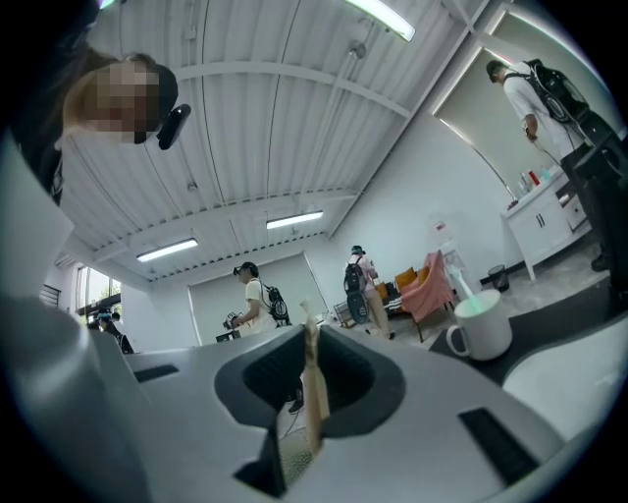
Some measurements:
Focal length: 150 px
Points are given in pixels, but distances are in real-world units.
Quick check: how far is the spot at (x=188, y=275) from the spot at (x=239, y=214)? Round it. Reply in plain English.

That's roughly 9 feet.

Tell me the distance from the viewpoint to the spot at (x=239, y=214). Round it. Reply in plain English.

It's about 7 feet away.

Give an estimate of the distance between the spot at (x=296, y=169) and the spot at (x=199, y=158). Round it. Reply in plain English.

5 feet or so.

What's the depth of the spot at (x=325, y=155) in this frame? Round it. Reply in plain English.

7 feet or so.

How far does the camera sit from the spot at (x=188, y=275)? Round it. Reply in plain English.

That's 10 feet.

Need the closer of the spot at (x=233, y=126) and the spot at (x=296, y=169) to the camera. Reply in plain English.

The spot at (x=233, y=126) is closest.

